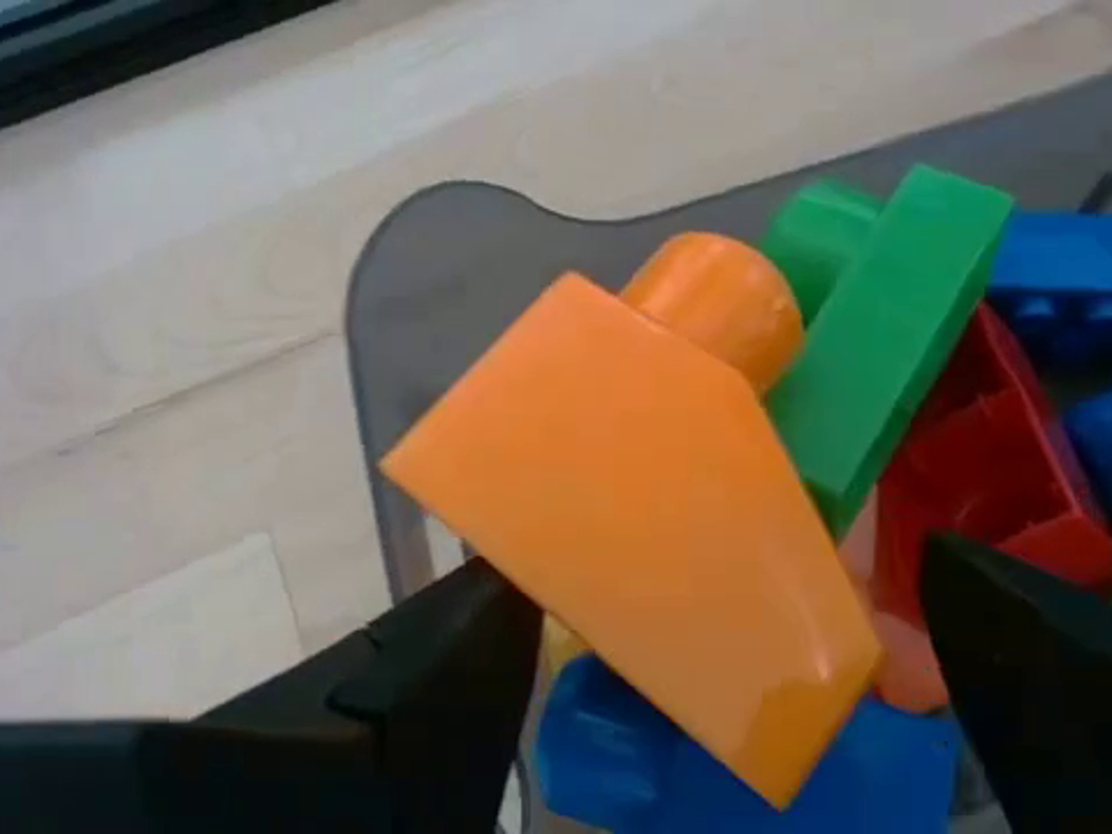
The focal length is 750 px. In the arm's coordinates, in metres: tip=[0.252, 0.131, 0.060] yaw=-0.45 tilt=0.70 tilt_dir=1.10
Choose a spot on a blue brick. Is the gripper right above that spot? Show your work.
Blue brick: at (1106, 279)
Spot straight below the gripper: (726, 556)
Gap right in the image ≈ 0.077 m
Gap up in the image ≈ 0.057 m
Image right, in the arm's axes = (cos(yaw), sin(yaw)) = (cos(-0.45), sin(-0.45)) = (0.900, -0.435)
Image up, in the arm's axes = (-sin(yaw), cos(yaw)) = (0.435, 0.900)
Move = gap right × image right + gap up × image up = 0.077 × (0.900, -0.435) + 0.057 × (0.435, 0.900) = (0.094, 0.018) m
Goal = tip + move = (0.252, 0.131) + (0.094, 0.018) = (0.346, 0.149) m
Distance to move = √(0.094² + 0.018²) = 0.096 m
Lined up (within 0.02 m)? 0.096 ≥ 0.02, so no
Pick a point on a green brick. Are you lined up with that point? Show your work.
Green brick: at (886, 265)
Spot straight below the gripper: (726, 556)
Gap right in the image ≈ 0.029 m
Gap up in the image ≈ 0.051 m
Image right, in the arm's axes = (cos(yaw), sin(yaw)) = (cos(-0.45), sin(-0.45)) = (0.900, -0.435)
Image up, in the arm's axes = (-sin(yaw), cos(yaw)) = (0.435, 0.900)
Move = gap right × image right + gap up × image up = 0.029 × (0.900, -0.435) + 0.051 × (0.435, 0.900) = (0.048, 0.033) m
Goal = tip + move = (0.252, 0.131) + (0.048, 0.033) = (0.300, 0.164) m
Distance to move = √(0.048² + 0.033²) = 0.058 m
Lined up (within 0.02 m)? 0.058 ≥ 0.02, so no
